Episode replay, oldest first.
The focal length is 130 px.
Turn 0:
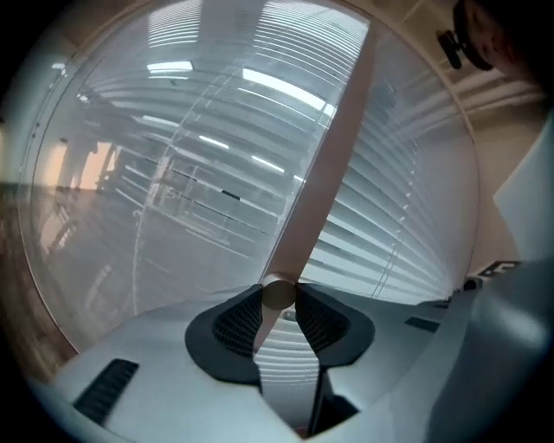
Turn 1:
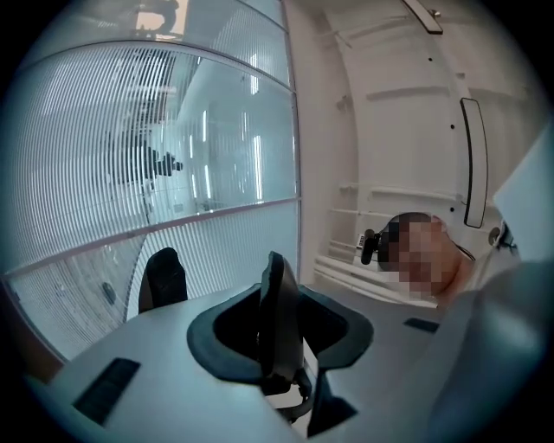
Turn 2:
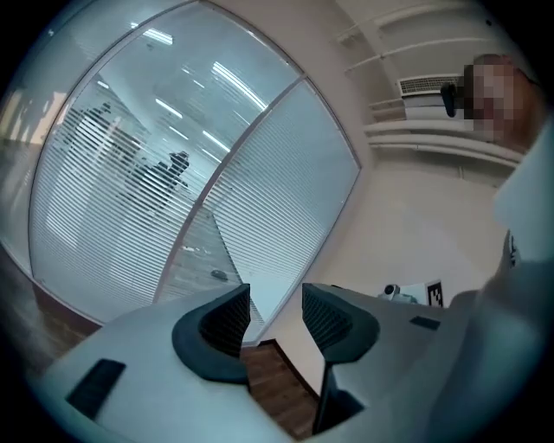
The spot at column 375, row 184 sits 147.3 cm from the camera.
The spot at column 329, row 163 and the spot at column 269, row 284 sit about 119.1 cm from each other.
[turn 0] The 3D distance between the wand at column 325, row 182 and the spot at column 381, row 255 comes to 16.0 cm.
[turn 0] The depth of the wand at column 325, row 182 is 11.1 cm.
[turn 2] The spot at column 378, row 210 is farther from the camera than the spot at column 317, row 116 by 45.3 cm.
